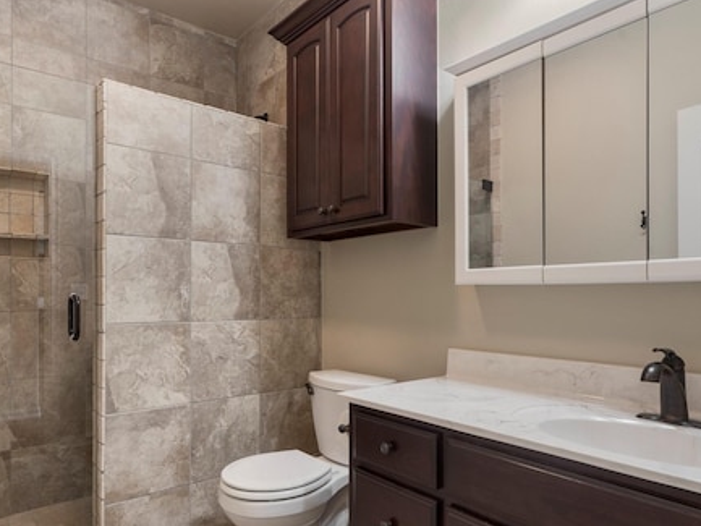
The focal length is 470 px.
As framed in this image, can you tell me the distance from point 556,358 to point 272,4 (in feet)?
8.03

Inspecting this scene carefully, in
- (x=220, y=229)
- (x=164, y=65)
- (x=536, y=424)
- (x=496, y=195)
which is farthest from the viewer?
(x=164, y=65)

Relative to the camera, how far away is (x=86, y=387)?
192cm

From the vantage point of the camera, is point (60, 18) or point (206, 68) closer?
point (60, 18)

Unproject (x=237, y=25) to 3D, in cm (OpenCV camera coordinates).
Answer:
(-71, -147, 299)

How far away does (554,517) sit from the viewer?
1.04 meters

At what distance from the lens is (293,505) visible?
5.36 feet

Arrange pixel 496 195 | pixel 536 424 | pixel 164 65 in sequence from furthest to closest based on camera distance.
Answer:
pixel 164 65
pixel 496 195
pixel 536 424

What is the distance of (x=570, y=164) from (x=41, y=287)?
220 cm

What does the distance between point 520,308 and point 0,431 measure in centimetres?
228

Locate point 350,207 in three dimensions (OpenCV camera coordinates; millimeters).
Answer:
(-6, -223, 1975)

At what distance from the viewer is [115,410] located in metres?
1.81

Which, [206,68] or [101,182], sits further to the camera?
[206,68]

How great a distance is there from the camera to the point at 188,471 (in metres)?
1.99

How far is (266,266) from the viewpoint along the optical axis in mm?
2330

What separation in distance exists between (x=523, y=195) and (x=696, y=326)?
0.64m

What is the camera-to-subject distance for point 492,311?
5.86 feet

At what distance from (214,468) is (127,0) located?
102 inches

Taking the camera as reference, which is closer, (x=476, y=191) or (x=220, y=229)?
(x=476, y=191)

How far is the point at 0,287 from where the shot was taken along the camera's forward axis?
2.03 meters

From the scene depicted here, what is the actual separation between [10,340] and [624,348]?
7.99 feet

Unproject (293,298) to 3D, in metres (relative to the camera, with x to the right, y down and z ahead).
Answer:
(-0.30, 0.19, 2.43)

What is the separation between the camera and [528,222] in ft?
5.48
